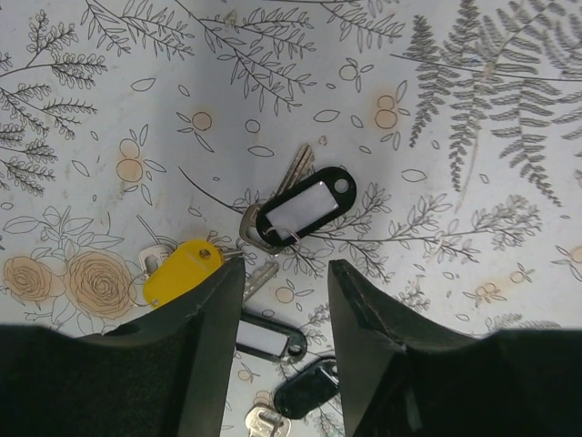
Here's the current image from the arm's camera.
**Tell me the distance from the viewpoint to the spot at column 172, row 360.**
6.3 centimeters

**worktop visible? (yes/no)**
Yes

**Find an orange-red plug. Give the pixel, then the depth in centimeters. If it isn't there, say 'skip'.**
skip

